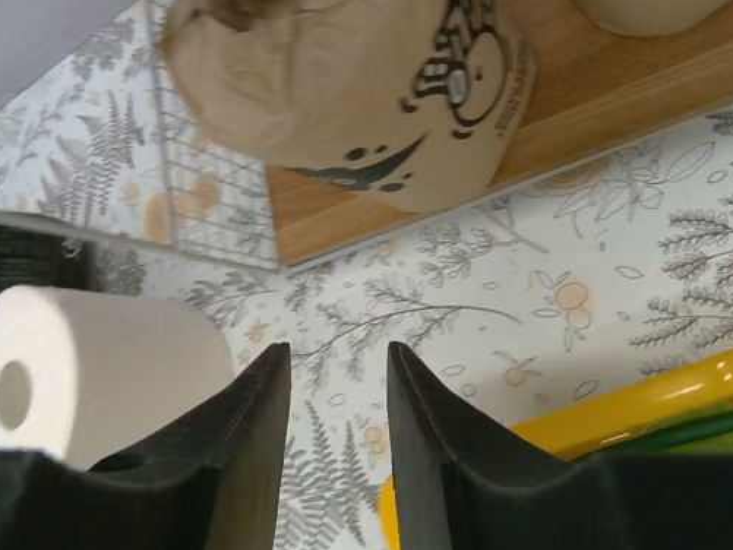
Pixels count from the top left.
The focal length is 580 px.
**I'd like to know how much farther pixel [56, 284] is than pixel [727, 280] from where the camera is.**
0.160 m

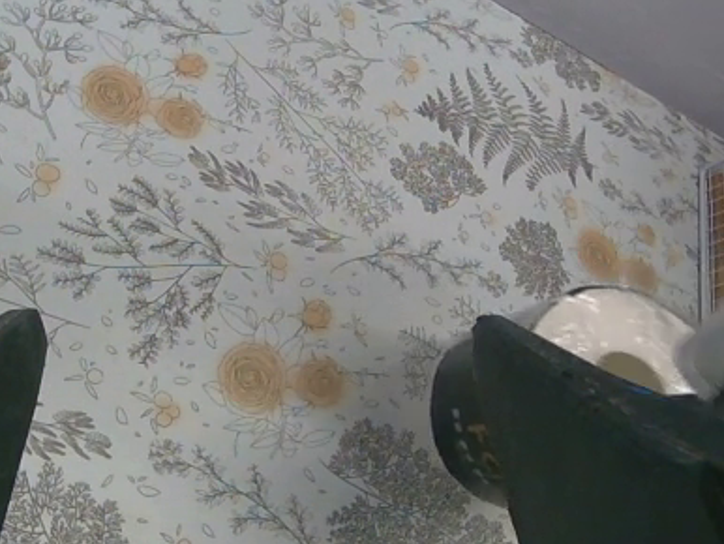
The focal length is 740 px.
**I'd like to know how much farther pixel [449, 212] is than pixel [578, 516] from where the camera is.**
0.397 m

